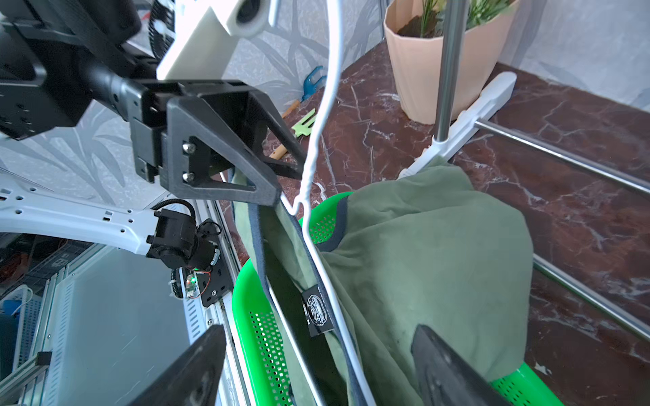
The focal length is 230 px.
Compared with the jaws, the green basket @ (x=522, y=388) is off to the right.
In the gripper's forward direction, the gap from the tips to the green basket @ (x=522, y=388) measures 6 cm.
In the eye-in-hand camera, the up/down gap between the gripper's aim and the green basket @ (x=522, y=388) is 15 cm down.
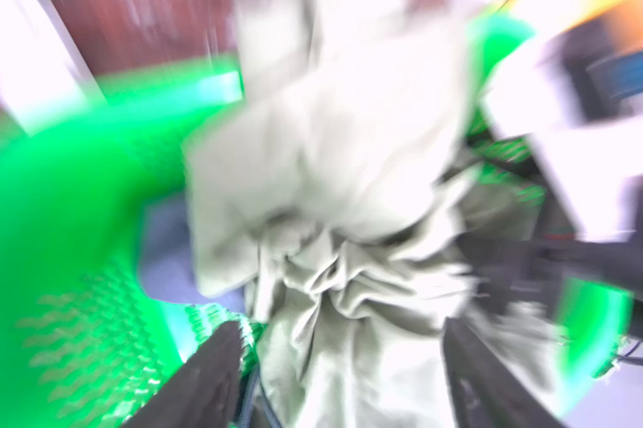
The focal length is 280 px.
Compared with the jaws, the green basket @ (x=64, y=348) is off to the left.
In the eye-in-hand camera, the up/down gap between the gripper's aim and the green basket is 3 cm down.
